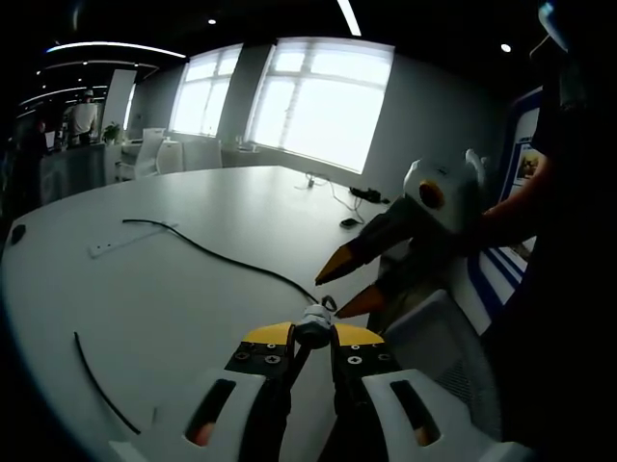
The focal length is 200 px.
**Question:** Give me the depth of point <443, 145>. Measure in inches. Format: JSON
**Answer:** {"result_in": 69.9}

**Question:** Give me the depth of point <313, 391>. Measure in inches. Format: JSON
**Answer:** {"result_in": 8.8}

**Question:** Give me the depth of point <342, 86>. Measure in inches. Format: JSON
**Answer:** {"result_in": 81.2}

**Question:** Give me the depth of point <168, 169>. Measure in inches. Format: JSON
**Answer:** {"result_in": 104.4}

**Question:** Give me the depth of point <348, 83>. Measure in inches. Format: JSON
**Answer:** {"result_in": 79.7}

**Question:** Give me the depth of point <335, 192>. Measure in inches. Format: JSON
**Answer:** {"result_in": 60.0}

